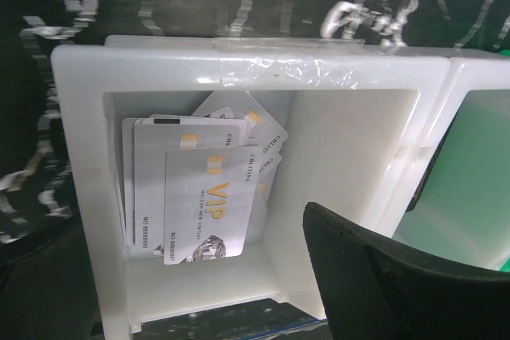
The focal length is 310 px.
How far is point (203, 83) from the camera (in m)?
0.087
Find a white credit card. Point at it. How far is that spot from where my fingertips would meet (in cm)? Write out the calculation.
Where the fingertips would meet: at (209, 208), depth ≈ 14.9 cm
White credit card: at (210, 175), depth ≈ 17.6 cm
Forward = object depth - fingertip depth = 17.6 - 14.9 = 2.7 cm
Right of the fingertips ≈ 0.0 cm
Down from the fingertips ≈ -1.6 cm
Straight-line distance = √(forward² + right² + down²) = √(2.7² + 0.0² + (-1.6)²) = 3.1 cm
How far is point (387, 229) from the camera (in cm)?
14.3
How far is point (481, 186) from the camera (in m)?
0.201
